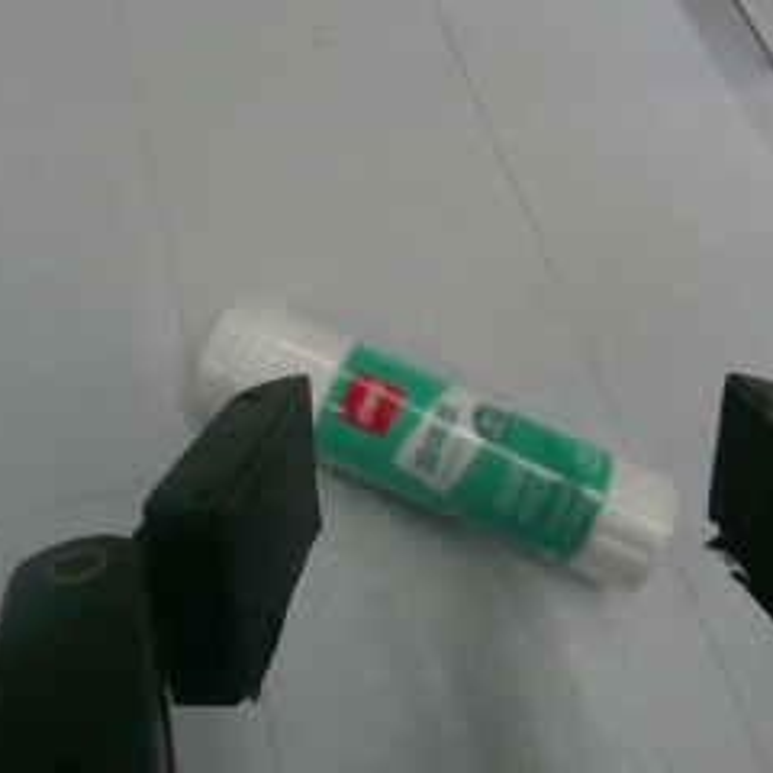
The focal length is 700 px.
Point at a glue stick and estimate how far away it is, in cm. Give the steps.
Position in the image: (446, 449)
Edges: (207, 343), (664, 542)
Apparent size = √((664 − 207)² + (542 − 343)²) = 498 px
Real size ≈ 9.7 cm
Depth = focal length × real size ÷ apparent size = 700 × 9.7 ÷ 498 = 13.6 cm
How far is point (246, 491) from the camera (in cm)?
7.2
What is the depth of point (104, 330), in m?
0.157
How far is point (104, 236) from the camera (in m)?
0.166
